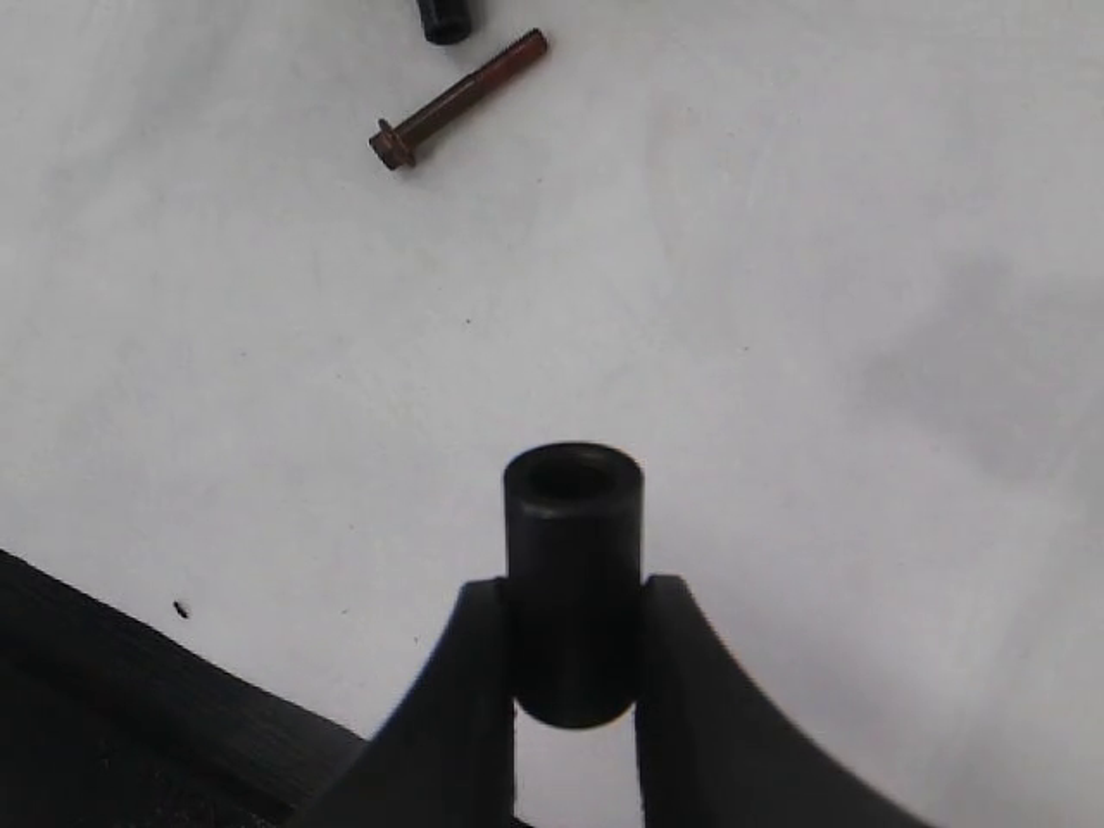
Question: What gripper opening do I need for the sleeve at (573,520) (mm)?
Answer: Roughly 16 millimetres.

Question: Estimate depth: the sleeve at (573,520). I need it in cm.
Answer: The depth is 9.9 centimetres.

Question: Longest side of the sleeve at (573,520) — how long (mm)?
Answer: It's about 36 millimetres long.

